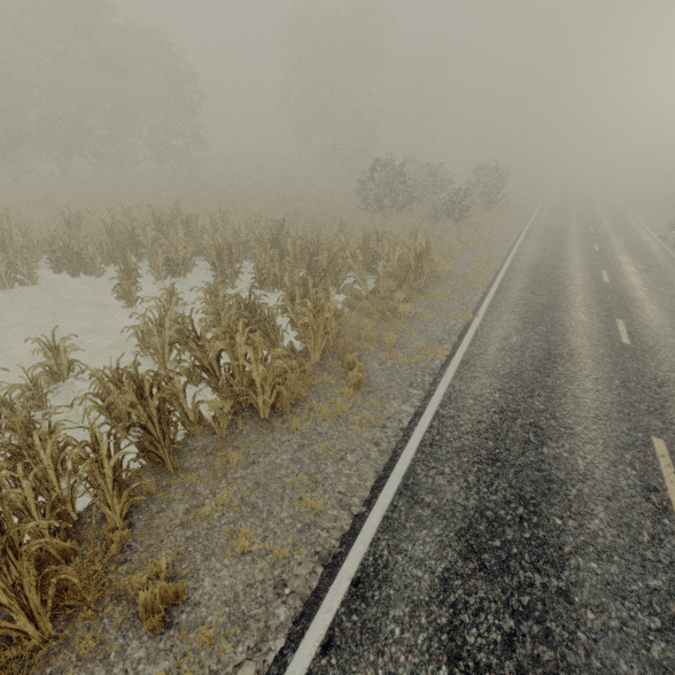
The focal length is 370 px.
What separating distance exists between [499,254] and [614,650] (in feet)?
54.8

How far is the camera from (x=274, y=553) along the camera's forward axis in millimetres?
4504

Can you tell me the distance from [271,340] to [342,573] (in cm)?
578

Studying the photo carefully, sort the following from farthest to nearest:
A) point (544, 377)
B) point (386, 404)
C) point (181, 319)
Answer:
point (181, 319)
point (544, 377)
point (386, 404)

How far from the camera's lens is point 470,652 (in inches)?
146

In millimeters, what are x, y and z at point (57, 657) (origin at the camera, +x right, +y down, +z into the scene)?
(-2722, 3099, 3583)

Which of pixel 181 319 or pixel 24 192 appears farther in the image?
pixel 24 192

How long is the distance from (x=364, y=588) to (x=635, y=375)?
7861 mm

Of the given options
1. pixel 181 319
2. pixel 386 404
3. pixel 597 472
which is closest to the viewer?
pixel 597 472

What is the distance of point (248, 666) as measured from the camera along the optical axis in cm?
364

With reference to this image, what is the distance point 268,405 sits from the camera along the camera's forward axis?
659cm

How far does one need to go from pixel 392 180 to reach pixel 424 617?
23.5m

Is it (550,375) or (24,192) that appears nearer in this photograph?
(550,375)

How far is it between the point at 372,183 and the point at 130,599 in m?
24.5

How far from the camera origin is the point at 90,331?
10474 millimetres

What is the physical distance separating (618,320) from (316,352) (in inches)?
364

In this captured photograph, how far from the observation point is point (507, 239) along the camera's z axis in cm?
2121

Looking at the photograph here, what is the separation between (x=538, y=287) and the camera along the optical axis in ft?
44.1

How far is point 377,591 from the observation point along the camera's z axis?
4158 millimetres

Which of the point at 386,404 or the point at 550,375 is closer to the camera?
the point at 386,404

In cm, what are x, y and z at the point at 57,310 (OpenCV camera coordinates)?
(-873, -86, 1123)
